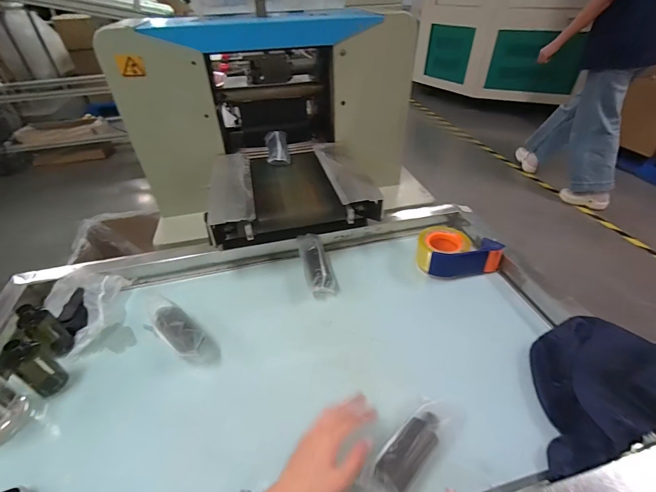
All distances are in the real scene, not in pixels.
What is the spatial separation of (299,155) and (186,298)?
428 mm

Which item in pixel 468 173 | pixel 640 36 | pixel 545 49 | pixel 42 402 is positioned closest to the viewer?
pixel 42 402

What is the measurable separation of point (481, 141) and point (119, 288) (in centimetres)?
256.7

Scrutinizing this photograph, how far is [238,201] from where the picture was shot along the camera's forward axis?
64.0 centimetres

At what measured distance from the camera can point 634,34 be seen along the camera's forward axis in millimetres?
1359

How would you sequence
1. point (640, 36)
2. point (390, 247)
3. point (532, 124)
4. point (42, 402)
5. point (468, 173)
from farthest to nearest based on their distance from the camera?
point (468, 173) > point (532, 124) > point (640, 36) > point (390, 247) > point (42, 402)

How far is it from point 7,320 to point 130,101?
1.536ft

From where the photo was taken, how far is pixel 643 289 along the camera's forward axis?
4.751ft

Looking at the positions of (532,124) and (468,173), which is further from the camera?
(468,173)

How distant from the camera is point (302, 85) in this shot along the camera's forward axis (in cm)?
82.0

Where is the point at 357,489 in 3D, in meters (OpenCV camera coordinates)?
(0.035, 0.284, 0.381)

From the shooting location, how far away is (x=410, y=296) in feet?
2.148

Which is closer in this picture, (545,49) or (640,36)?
(640,36)

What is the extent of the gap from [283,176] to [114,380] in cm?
49.5

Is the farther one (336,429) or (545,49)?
(545,49)

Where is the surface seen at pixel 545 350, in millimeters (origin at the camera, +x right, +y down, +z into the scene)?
(334, 160, 501)

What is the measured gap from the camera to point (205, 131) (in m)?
0.768

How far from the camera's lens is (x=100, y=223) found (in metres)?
1.113

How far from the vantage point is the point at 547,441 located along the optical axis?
0.428 m

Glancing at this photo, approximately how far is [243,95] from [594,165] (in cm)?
177.4

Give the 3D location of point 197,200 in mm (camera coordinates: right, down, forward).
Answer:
(-335, -116, 836)

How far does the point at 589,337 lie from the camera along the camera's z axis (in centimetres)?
49.0

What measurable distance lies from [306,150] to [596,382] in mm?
713
